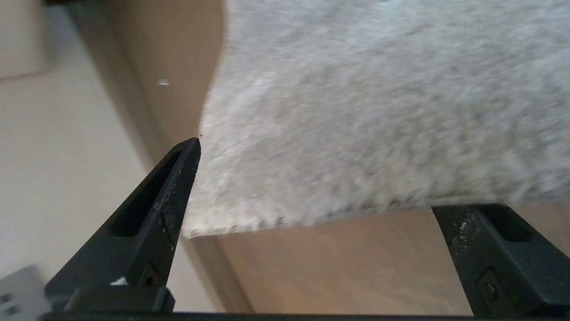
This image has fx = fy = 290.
Tell me how far into the scene the surface at column 236, row 291 sits, measured from the camera. A rough figure will do.
66 cm
